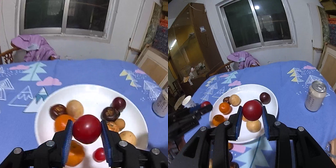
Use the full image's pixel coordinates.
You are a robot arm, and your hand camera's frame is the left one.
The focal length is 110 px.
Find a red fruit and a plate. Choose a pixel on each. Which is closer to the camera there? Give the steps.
Red fruit: at (86, 128), depth ≈ 10.5 cm
Plate: at (88, 90), depth ≈ 31.8 cm
Comparison: 10.5 < 31.8
Closer to the camera: red fruit
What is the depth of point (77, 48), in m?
1.238
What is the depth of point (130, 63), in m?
0.591
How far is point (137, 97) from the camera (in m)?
0.378
